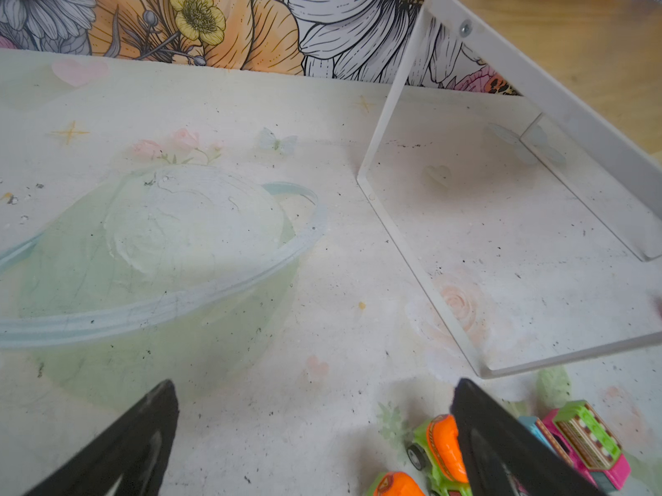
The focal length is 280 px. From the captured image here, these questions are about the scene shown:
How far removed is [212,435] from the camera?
171 mm

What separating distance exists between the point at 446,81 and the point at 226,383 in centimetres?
50.9

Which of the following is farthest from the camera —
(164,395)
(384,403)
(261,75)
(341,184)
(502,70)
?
(261,75)

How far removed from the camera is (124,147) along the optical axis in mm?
255

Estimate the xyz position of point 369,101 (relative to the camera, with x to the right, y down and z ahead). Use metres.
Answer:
(0.052, -0.190, 0.381)

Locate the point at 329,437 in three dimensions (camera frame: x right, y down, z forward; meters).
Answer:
(-0.001, 0.115, 0.186)

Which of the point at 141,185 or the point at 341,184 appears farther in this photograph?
the point at 341,184

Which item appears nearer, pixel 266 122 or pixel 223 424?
pixel 223 424

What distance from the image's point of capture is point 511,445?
74 mm

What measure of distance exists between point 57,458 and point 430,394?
0.762ft

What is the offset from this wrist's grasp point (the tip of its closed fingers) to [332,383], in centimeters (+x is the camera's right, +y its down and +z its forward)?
(0.5, 4.2, 10.6)

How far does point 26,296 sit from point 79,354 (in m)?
0.057

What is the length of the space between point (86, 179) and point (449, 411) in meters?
0.343

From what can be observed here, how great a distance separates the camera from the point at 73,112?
0.261 m

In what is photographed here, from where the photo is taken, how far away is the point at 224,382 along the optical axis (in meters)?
0.185

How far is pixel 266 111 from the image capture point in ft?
1.065

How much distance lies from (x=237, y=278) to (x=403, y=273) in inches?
5.76

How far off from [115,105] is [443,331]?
0.381 m

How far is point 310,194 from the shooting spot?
28.0 centimetres

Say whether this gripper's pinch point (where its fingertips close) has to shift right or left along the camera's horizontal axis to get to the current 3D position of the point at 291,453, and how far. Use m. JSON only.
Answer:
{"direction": "left", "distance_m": 0.020}

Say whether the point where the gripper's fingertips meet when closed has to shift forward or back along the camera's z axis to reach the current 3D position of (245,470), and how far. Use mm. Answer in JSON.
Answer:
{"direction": "forward", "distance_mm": 72}

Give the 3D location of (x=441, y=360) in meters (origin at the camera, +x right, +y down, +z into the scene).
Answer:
(0.087, 0.083, 0.228)

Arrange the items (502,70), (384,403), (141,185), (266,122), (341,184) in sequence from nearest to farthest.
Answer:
1. (502,70)
2. (384,403)
3. (141,185)
4. (341,184)
5. (266,122)

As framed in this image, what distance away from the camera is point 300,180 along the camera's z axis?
285 millimetres

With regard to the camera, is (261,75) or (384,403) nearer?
(384,403)

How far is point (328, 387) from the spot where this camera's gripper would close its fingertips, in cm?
11.3

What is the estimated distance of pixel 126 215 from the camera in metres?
0.224
